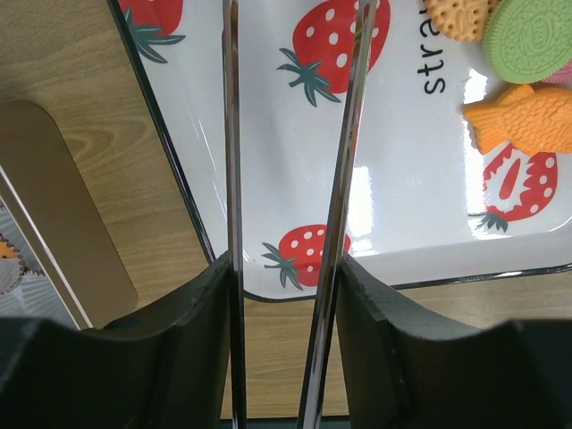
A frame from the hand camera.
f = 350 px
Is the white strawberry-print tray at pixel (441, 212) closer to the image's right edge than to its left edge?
yes
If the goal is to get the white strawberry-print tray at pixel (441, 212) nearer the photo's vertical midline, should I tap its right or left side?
right
